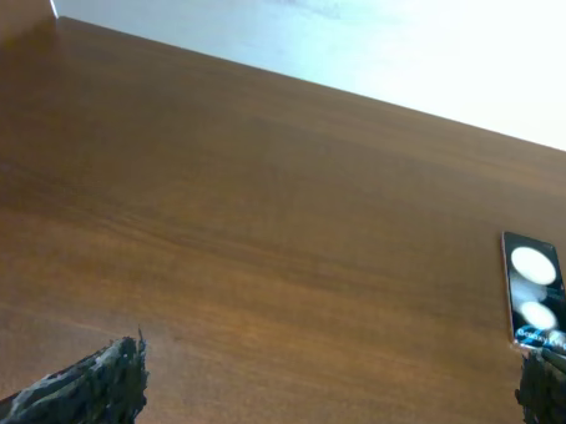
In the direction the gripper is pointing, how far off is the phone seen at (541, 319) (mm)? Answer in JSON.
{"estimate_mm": 274}
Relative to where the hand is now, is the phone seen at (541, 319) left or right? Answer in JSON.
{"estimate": "right"}
